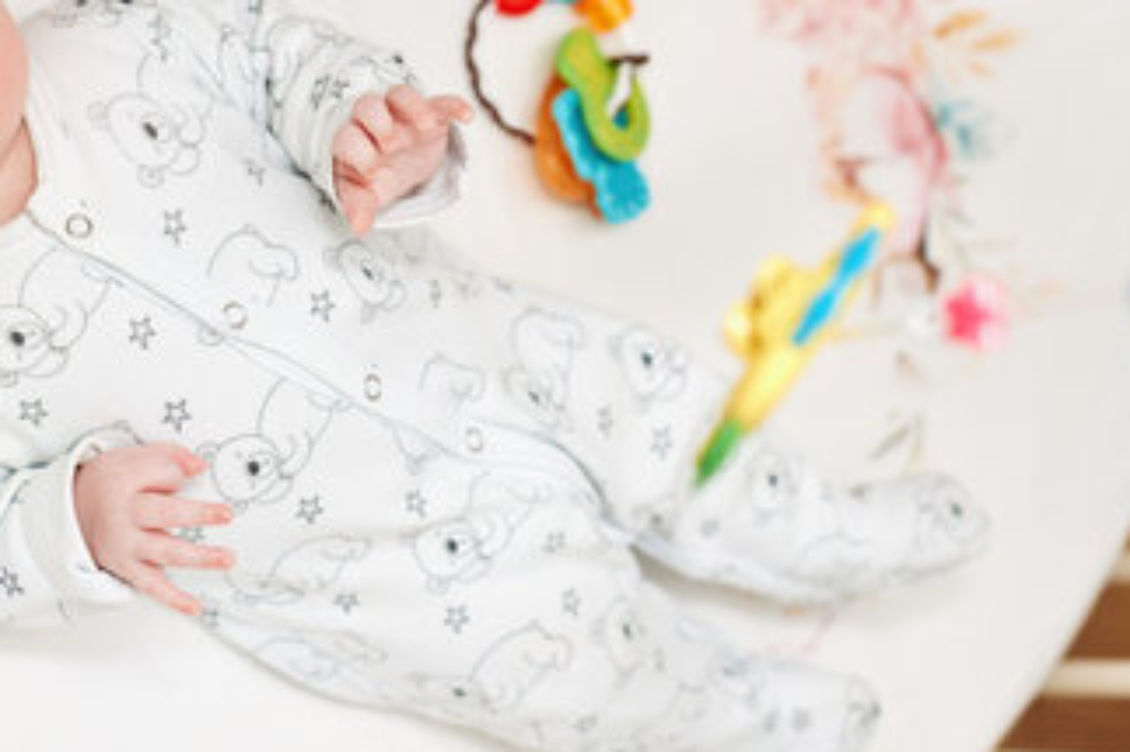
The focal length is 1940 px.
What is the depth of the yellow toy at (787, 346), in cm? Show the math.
Endpoints: (885, 206), (694, 481)
Physical span ≈ 12.7 cm
Span in the image = sqrt((885 - 694)^2 + (481 - 206)^2) = 335 px
Depth = focal length * physical span / span in the image = 1940 * 12.7 / 335 = 73.5 cm
